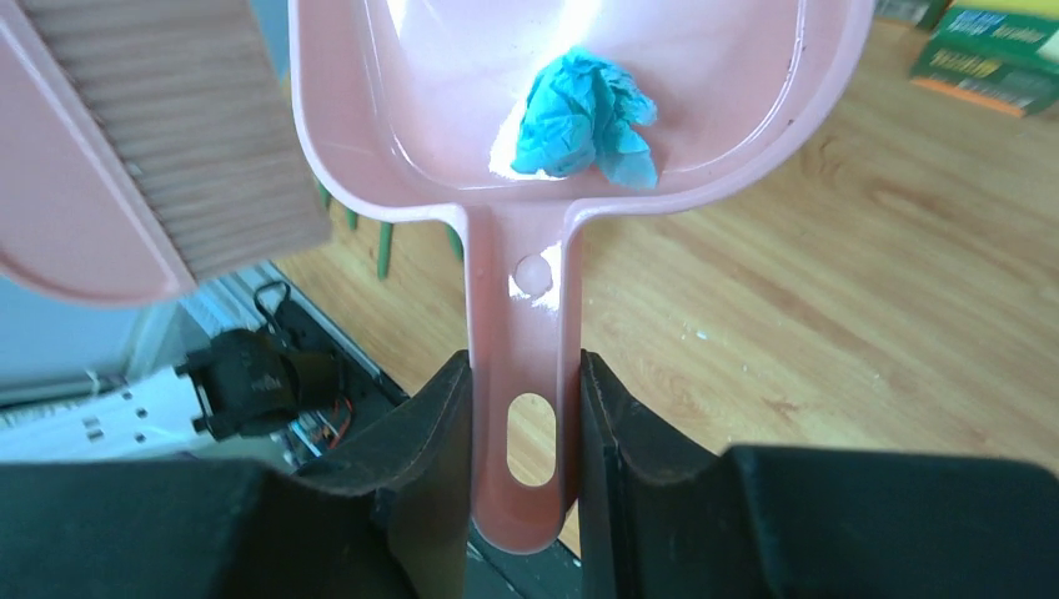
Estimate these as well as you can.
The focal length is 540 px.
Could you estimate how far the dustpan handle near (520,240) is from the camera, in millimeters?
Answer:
121
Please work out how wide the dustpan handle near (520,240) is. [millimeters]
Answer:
23
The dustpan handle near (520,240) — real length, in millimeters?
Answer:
79
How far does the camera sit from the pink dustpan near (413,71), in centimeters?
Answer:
15
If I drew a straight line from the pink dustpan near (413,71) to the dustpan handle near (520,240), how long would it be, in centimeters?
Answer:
6
